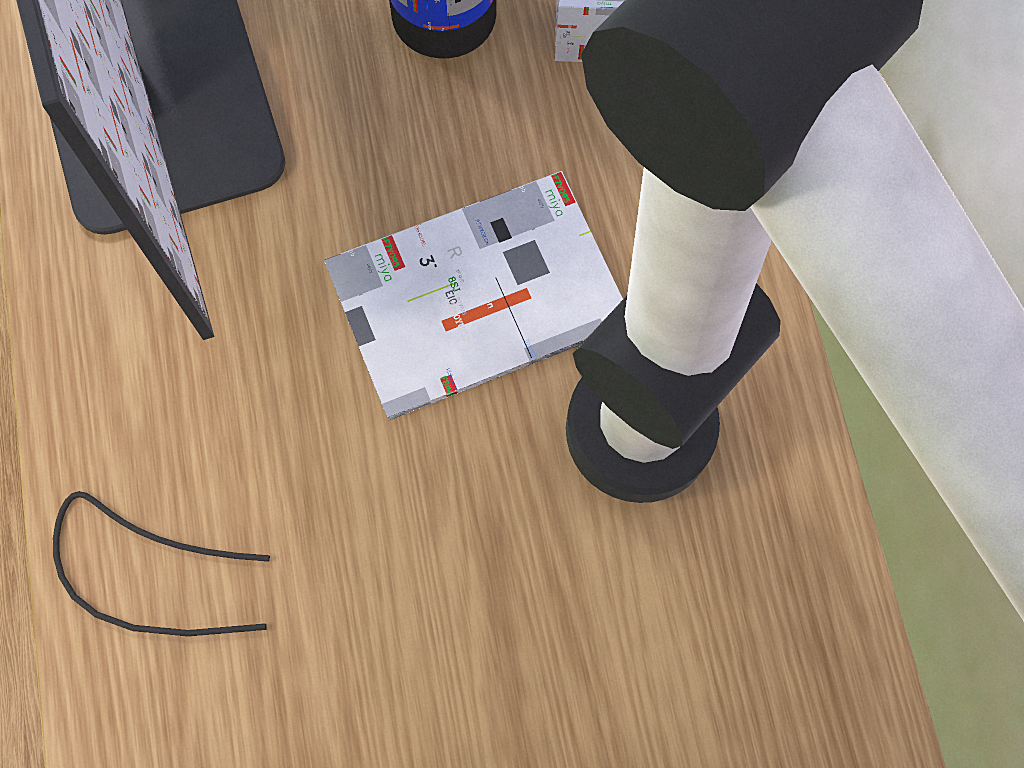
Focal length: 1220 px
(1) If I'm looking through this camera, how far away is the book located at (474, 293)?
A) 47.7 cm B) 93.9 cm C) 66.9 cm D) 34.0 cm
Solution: B)
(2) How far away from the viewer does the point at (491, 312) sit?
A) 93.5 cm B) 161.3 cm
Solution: A)
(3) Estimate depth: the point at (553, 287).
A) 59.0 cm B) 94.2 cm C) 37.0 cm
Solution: B)
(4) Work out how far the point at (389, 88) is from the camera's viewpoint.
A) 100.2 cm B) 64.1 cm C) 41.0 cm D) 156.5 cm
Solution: A)
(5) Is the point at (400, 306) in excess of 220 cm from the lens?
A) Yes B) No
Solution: B)
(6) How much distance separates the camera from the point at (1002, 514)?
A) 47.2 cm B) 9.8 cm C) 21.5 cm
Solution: A)
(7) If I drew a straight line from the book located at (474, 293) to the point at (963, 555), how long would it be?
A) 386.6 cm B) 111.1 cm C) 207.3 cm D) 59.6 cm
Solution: D)
